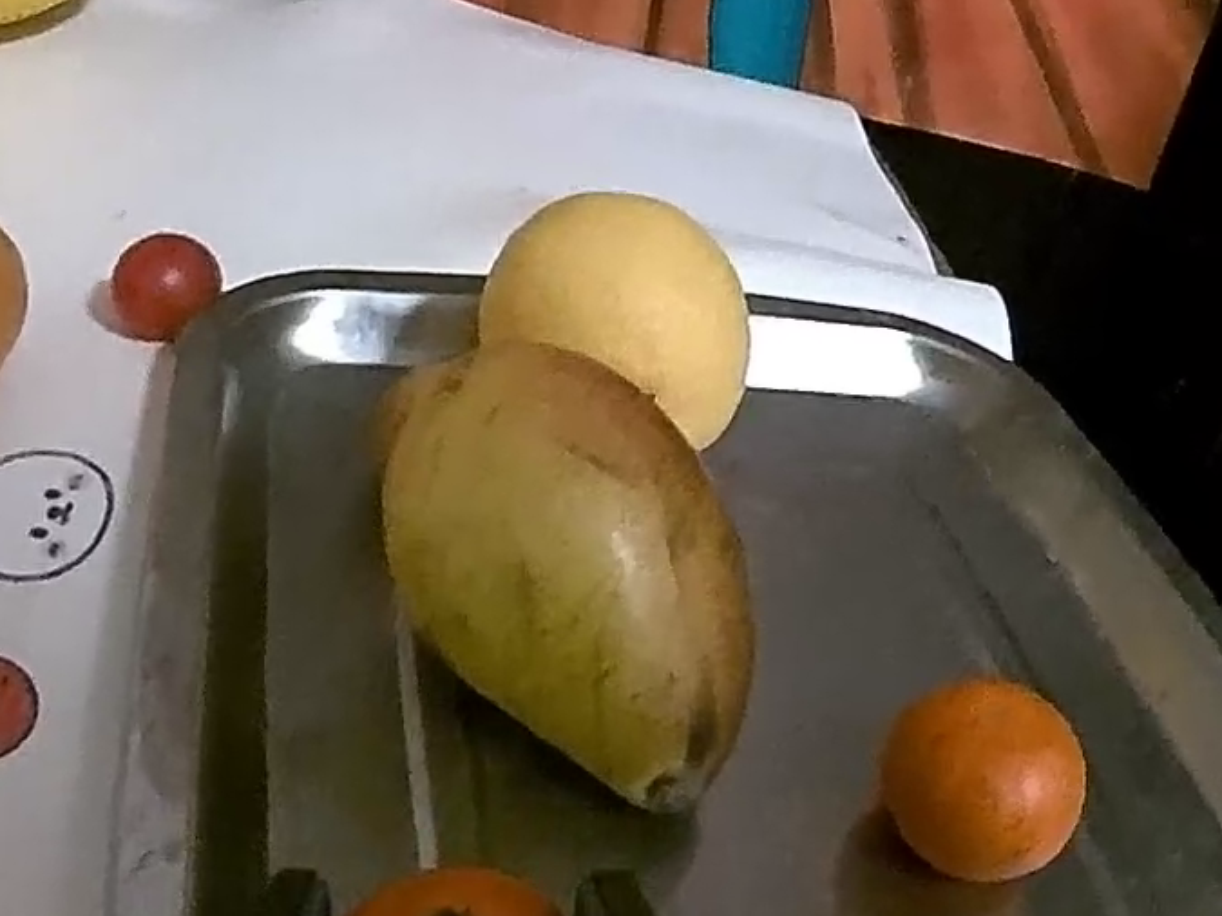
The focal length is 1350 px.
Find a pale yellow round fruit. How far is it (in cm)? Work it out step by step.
Pixel: (616, 312)
Endpoints: (506, 244), (748, 357)
Size in the image = sqrt((748 - 506)**2 + (357 - 244)**2) = 267 px
Physical size ~ 5.1 cm
Distance = focal length * physical size / size in the image = 1350 * 5.1 / 267 = 25.8 cm
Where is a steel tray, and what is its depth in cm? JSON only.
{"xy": [983, 448], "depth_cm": 30.3}
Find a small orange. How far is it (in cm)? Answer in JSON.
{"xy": [983, 782], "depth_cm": 18.7}
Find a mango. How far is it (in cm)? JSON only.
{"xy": [567, 574], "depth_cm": 18.8}
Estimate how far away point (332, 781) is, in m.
0.201
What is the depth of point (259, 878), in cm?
18.2
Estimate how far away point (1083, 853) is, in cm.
20.5
